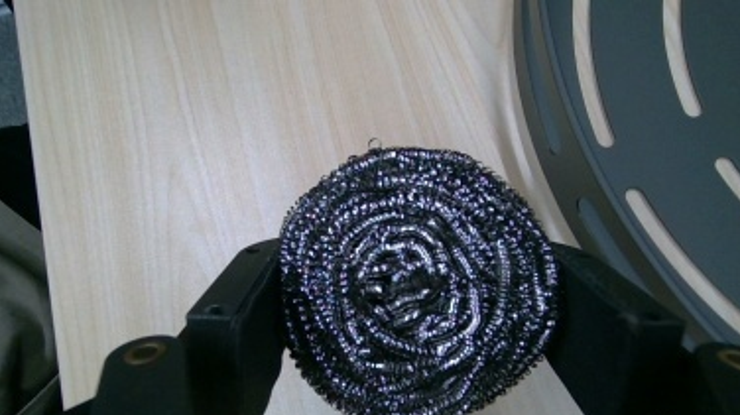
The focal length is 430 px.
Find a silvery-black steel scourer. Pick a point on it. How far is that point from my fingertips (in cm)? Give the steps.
Where the fingertips would meet: at (403, 260), depth ~ 11.2 cm
Silvery-black steel scourer: at (420, 270), depth ~ 7.2 cm
Forward = object depth - fingertip depth = 7.2 - 11.2 = -4.0 cm
Right of the fingertips ~ 0.0 cm
Down from the fingertips ~ -0.1 cm
Total distance = sqrt(forward**2 + right**2 + down**2) = sqrt((-4.0)**2 + 0.0**2 + (-0.1)**2) = 4.0 cm
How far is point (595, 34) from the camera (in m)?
0.198
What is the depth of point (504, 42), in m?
0.203
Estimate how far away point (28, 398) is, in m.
0.279
